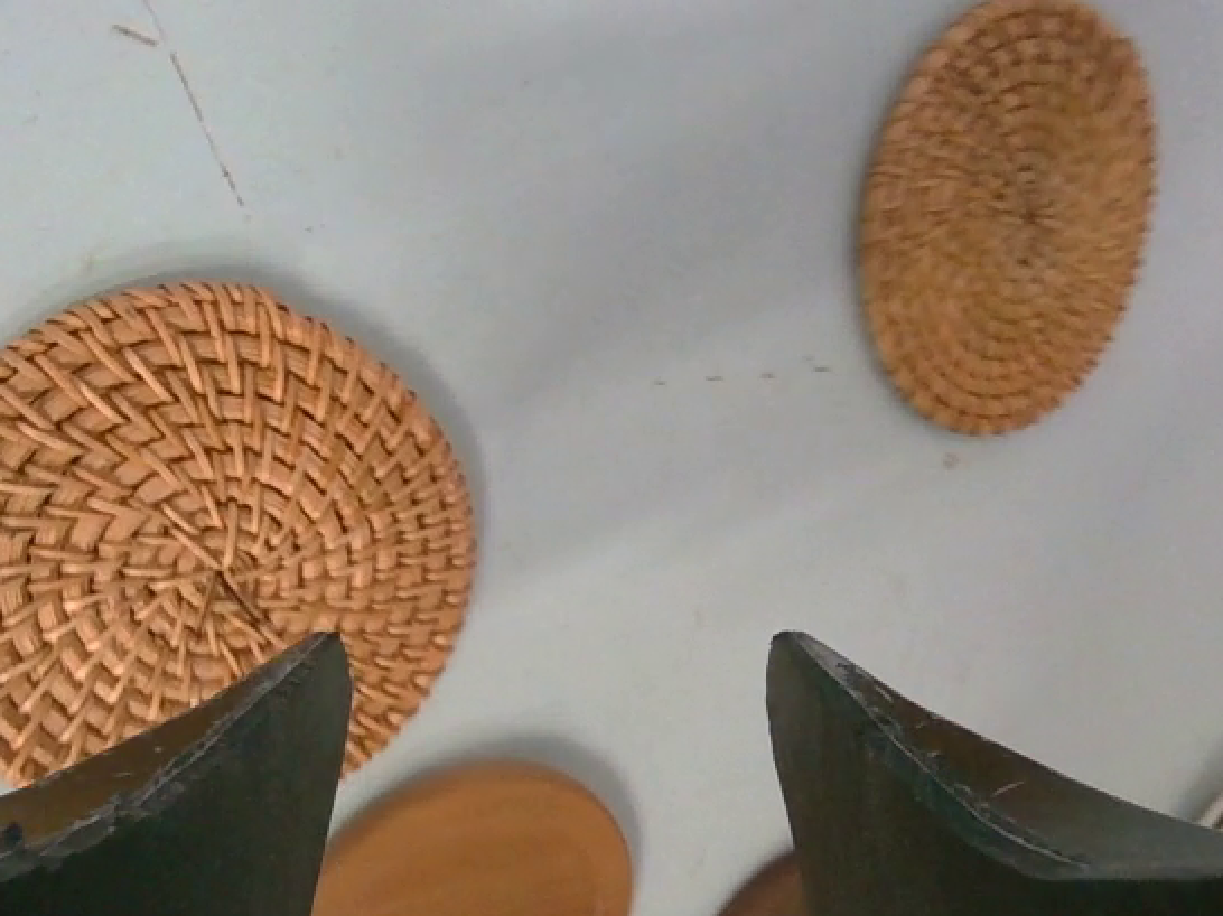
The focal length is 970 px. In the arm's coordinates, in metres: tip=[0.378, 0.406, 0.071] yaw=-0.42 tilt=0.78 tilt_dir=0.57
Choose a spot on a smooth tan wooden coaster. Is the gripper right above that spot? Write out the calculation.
Smooth tan wooden coaster: pixel (475, 879)
Spot straight below the gripper: (438, 573)
Error right in the image: about 0.007 m
Error up in the image: about -0.074 m
Image right, in the arm's axes = (cos(yaw), sin(yaw)) = (cos(-0.42), sin(-0.42)) = (0.913, -0.408)
Image up, in the arm's axes = (-sin(yaw), cos(yaw)) = (0.408, 0.913)
Move = error right * image right + error up * image up = 0.007 * (0.913, -0.408) + (-0.074) * (0.408, 0.913) = (-0.024, -0.070) m
Target = tip + move = (0.378, 0.406) + (-0.024, -0.070) = (0.354, 0.336) m
Distance to move = sqrt((-0.024)^2 + (-0.070)^2) = 0.074 m
Lined up (within 0.02 m)? 0.074 >= 0.02, so no
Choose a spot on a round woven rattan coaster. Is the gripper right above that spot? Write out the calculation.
Round woven rattan coaster: pixel (184, 498)
Spot straight below the gripper: (438, 573)
Error right in the image: about -0.046 m
Error up in the image: about 0.020 m
Image right, in the arm's axes = (cos(yaw), sin(yaw)) = (cos(-0.42), sin(-0.42)) = (0.913, -0.408)
Image up, in the arm's axes = (-sin(yaw), cos(yaw)) = (0.408, 0.913)
Move = error right * image right + error up * image up = -0.046 * (0.913, -0.408) + 0.020 * (0.408, 0.913) = (-0.034, 0.037) m
Target = tip + move = (0.378, 0.406) + (-0.034, 0.037) = (0.344, 0.443) m
Distance to move = sqrt((-0.034)^2 + 0.037^2) = 0.050 m
Lined up (within 0.02 m)? 0.050 >= 0.02, so no
